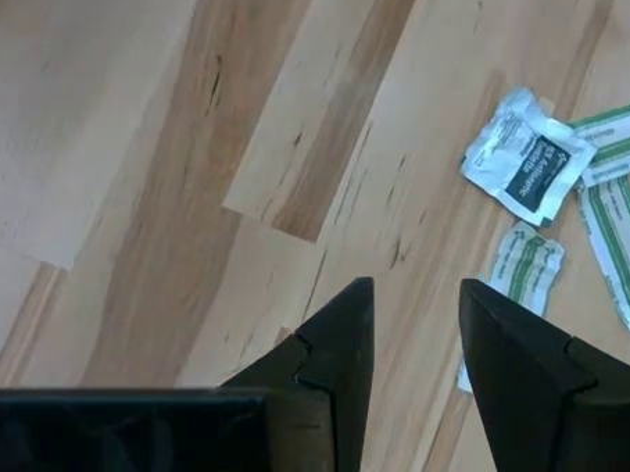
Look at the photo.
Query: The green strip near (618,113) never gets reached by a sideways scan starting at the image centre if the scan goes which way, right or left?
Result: left
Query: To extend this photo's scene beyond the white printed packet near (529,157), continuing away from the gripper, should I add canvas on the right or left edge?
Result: right
